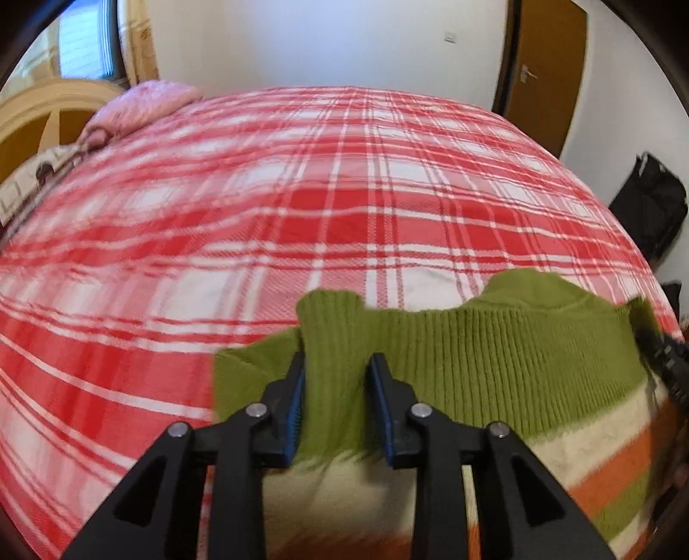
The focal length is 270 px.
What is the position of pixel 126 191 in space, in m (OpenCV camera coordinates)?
(-0.331, -0.163, 0.293)

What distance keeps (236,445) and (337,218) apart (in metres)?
0.191

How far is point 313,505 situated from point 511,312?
0.477ft

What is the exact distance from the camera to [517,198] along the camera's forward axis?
0.886 ft

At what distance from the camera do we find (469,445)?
0.064 metres

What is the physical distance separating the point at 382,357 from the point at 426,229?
145mm

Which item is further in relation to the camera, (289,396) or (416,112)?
(416,112)

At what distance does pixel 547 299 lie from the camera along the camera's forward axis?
0.148 metres

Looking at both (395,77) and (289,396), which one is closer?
(289,396)

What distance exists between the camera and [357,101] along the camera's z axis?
1.924ft

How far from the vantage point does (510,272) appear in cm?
16.4

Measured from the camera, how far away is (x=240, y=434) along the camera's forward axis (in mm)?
65

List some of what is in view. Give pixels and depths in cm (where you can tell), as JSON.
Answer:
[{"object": "bed", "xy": [301, 206], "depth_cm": 22.7}, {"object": "pink pillow", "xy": [142, 103]}]

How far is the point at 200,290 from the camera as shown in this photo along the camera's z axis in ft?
0.566

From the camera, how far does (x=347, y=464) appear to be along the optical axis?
90 mm

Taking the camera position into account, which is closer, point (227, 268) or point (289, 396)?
point (289, 396)

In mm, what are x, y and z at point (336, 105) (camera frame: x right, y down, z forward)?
(-1, -468, 534)

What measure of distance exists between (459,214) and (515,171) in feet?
0.817
